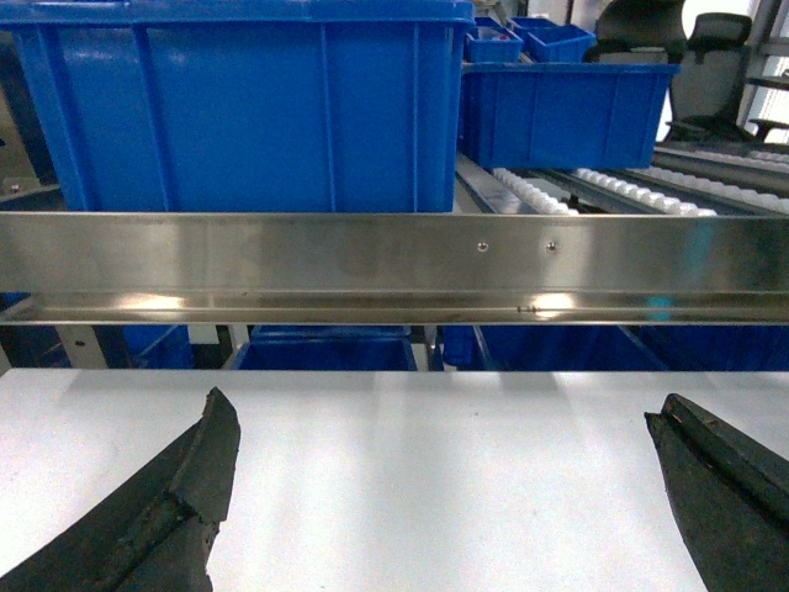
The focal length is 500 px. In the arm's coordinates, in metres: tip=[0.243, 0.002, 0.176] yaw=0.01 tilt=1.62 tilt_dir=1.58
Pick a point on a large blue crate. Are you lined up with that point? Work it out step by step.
Large blue crate: at (201, 105)
Going straight down, the gripper lands: below the picture
Gap right in the picture ≈ -0.163 m
Gap up in the picture ≈ 0.325 m
Picture right, in the arm's axes = (cos(yaw), sin(yaw)) = (cos(0.01), sin(0.01)) = (1.000, 0.010)
Picture up, in the arm's axes = (-sin(yaw), cos(yaw)) = (-0.010, 1.000)
Move = gap right × picture right + gap up × picture up = -0.163 × (1.000, 0.010) + 0.325 × (-0.010, 1.000) = (-0.166, 0.323) m
Target = tip + move = (0.243, 0.002) + (-0.166, 0.323) = (0.077, 0.325) m
Length of the move = √((-0.166)² + 0.323²) = 0.363 m
Lined up (within 0.02 m)? 0.363 ≥ 0.02, so no
